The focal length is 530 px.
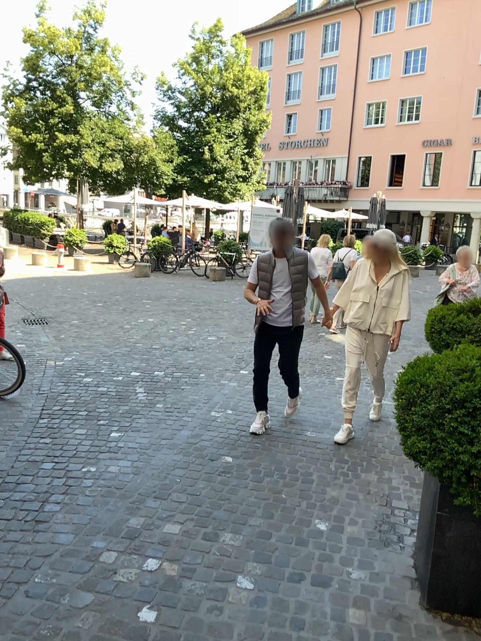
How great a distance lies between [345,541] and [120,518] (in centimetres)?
124

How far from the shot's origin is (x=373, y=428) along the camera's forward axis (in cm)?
455

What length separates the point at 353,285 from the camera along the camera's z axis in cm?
432

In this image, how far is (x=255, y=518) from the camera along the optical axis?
3043 mm

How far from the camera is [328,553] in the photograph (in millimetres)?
2727

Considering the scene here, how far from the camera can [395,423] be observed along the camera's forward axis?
2.49 meters

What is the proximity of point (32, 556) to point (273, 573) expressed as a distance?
46.1 inches

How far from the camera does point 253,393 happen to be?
4438 millimetres

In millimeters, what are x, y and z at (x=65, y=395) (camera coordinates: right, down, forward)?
(-1646, 719, 4984)

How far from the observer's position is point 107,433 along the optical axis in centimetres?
419

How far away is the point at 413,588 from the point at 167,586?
44.2 inches

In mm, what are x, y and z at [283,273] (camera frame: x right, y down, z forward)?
(327, -359, 4199)

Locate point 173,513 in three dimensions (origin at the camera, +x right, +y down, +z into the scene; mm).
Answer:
(-391, 1110, 3045)

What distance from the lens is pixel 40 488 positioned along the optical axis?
129 inches

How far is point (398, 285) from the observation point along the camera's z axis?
13.9 ft

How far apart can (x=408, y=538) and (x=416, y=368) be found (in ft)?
3.50

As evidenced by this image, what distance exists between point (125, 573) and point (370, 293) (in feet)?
9.02

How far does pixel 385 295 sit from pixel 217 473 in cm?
190
